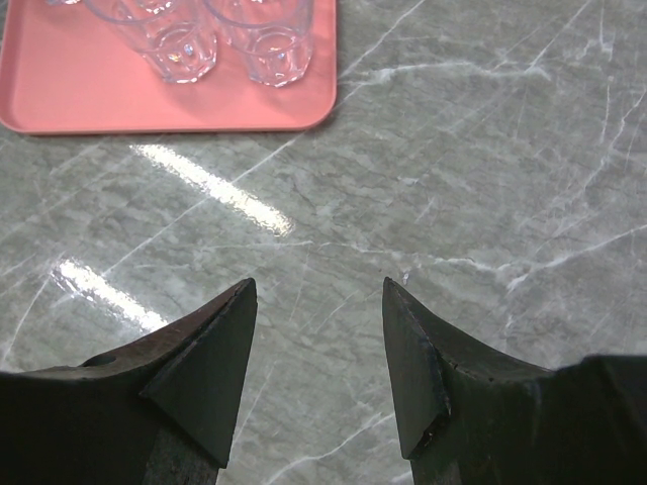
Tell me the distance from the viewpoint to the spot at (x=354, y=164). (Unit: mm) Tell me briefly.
From where the picture was taken, the spot at (x=354, y=164) is about 347 millimeters away.
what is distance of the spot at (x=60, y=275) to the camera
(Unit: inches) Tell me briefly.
The spot at (x=60, y=275) sits 13.2 inches from the camera.
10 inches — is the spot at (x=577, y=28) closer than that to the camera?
no
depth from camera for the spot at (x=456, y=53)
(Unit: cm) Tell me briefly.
The spot at (x=456, y=53) has a depth from the camera of 36.5 centimeters.
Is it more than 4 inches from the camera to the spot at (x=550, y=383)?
no
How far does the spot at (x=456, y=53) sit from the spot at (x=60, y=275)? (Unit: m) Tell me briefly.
A string stretched from the spot at (x=60, y=275) to the spot at (x=456, y=53) would measure 0.403 meters.
